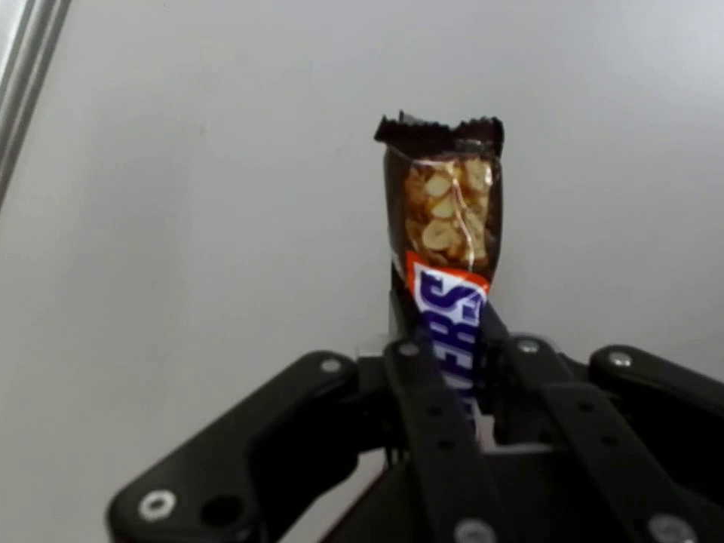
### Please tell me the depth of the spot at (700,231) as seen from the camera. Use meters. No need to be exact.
0.30 m.

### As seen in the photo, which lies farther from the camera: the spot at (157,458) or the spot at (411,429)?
The spot at (157,458).

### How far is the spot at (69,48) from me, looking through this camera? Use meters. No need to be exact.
0.23 m.

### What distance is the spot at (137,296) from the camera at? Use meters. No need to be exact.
0.28 m.

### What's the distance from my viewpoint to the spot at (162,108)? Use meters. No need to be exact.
0.24 m.

